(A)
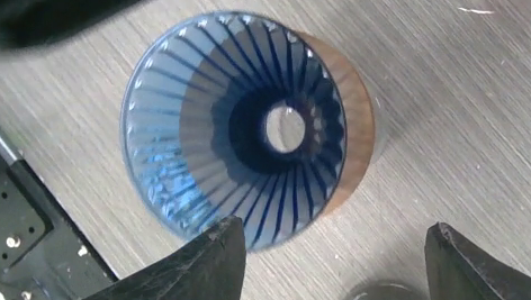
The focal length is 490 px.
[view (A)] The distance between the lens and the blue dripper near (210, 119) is 24 cm.
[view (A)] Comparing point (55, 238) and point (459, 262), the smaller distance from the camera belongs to point (459, 262).
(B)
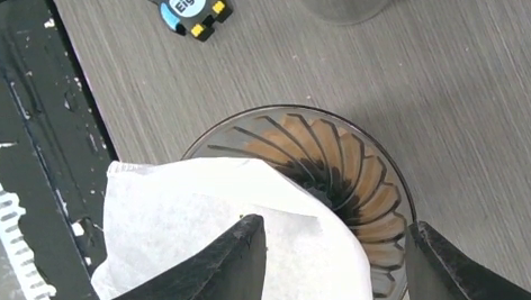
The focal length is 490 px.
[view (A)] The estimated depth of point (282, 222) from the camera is 20 cm.
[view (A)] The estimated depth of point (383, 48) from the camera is 36 cm.
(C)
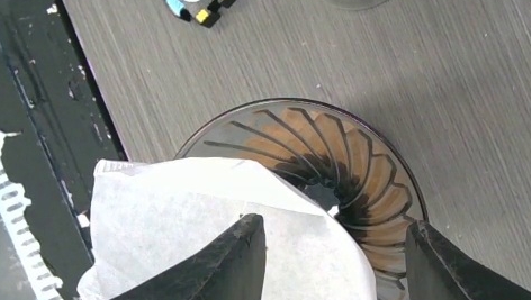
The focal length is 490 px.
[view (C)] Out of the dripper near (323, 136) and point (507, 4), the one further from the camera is point (507, 4).
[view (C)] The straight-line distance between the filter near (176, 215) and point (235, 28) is 26 cm.
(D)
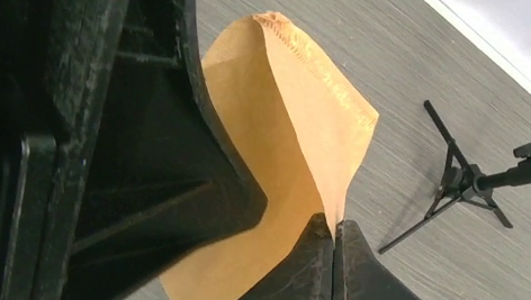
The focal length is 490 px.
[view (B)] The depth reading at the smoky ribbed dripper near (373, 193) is 20 cm.
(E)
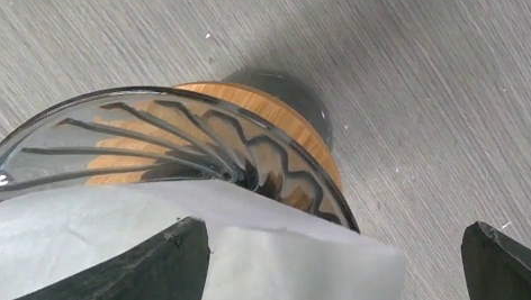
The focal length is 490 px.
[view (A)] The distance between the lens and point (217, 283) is 12 cm.
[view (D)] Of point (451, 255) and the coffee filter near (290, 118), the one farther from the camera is point (451, 255).
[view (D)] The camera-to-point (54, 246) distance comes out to 10 cm.
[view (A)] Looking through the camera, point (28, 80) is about 47 cm away.
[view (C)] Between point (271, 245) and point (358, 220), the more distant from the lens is point (358, 220).
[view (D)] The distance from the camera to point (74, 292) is 12 cm.
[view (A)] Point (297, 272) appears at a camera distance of 40 cm.
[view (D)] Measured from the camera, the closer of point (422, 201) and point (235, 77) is point (235, 77).
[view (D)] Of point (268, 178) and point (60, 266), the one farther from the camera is point (268, 178).
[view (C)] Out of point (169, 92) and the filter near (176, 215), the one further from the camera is point (169, 92).
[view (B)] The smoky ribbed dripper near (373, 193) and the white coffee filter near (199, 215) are 8 cm apart.
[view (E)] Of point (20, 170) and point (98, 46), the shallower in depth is point (20, 170).
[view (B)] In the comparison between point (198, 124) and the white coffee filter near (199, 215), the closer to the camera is the white coffee filter near (199, 215).
